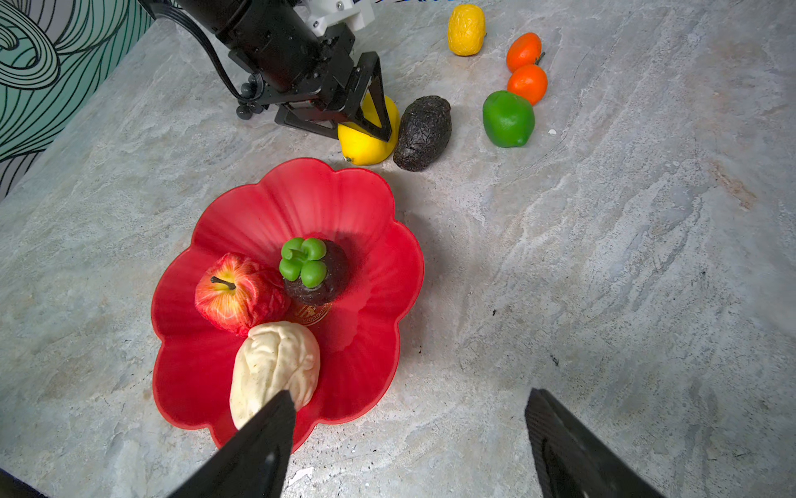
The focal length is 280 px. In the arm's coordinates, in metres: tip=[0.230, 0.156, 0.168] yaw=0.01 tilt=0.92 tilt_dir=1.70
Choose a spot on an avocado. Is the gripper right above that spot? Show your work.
Avocado: pixel (424, 131)
Where the gripper would land: (436, 394)
Offset right in the image: about 0.003 m
Offset up in the image: about 0.232 m
Image right, in the arm's axes = (cos(yaw), sin(yaw)) = (cos(0.01), sin(0.01)) = (1.000, 0.010)
Image up, in the arm's axes = (-sin(yaw), cos(yaw)) = (-0.010, 1.000)
Move = offset right * image right + offset up * image up = 0.003 * (1.000, 0.010) + 0.232 * (-0.010, 1.000) = (0.001, 0.232) m
Goal = tip + move = (0.230, 0.156) + (0.001, 0.232) = (0.231, 0.388) m
Distance to move = sqrt(0.001^2 + 0.232^2) = 0.232 m
Lined up (within 0.02 m)? 0.232 >= 0.02, so no
